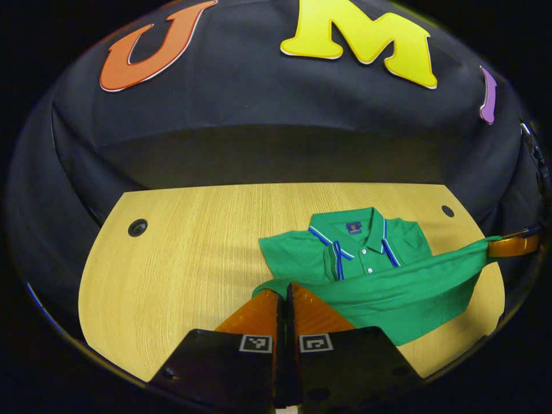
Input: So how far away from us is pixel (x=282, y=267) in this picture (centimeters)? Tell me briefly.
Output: Depth: 26.6 cm.
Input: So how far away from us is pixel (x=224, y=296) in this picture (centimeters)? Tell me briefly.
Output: Depth: 22.9 cm.
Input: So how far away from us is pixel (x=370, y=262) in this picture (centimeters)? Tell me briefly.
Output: Depth: 26.2 cm.
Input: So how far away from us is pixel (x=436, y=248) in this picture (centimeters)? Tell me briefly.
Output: Depth: 27.2 cm.
